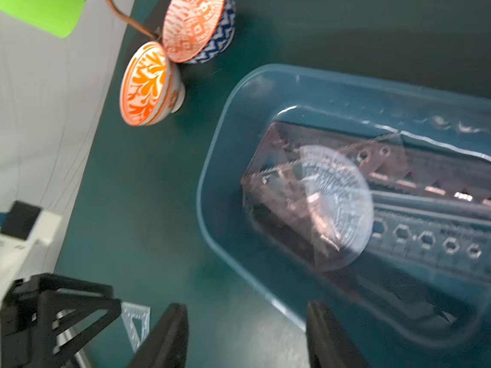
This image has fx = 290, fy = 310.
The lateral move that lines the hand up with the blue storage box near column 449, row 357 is 14 centimeters to the right.
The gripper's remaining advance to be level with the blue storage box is 6 centimeters.
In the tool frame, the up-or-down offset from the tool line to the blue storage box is 11 centimeters down.
